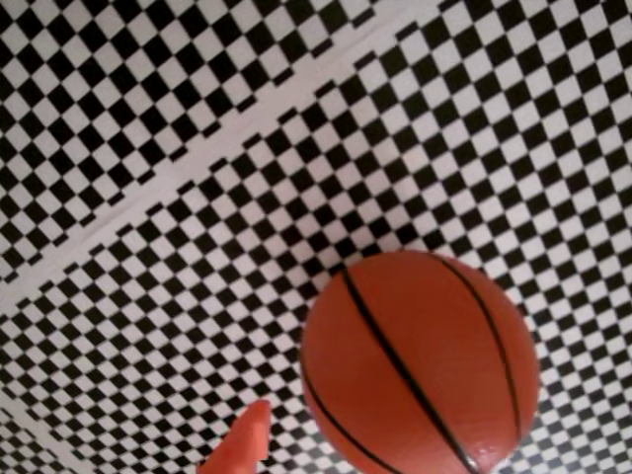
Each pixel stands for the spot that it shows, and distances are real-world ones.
The distance separating the spot at (482, 18) and the spot at (227, 366) is roughly 13.6 centimeters.
The spot at (482, 18) is at a depth of 8.8 centimeters.
From the viewpoint of this photo, the spot at (258, 115) is 9.6 centimeters away.
Of the spot at (168, 360) and the spot at (239, 166), the camera is farther from the spot at (168, 360).
As for the spot at (461, 309) and the spot at (48, 405), the farther away is the spot at (48, 405).
As the crow flies, the spot at (258, 115) to the spot at (461, 309) is 7.3 centimeters.
Going straight from the spot at (239, 166) to the spot at (168, 360) covers 7.8 centimeters.
